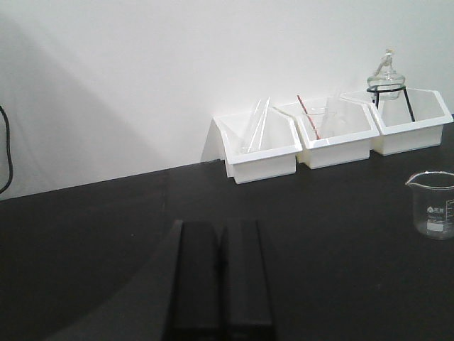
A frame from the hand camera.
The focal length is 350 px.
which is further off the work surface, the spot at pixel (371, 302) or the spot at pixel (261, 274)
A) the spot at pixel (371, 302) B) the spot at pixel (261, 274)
B)
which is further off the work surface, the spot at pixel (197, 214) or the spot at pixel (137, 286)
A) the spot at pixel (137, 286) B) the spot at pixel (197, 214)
A)
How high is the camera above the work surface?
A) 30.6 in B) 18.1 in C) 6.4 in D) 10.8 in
D)
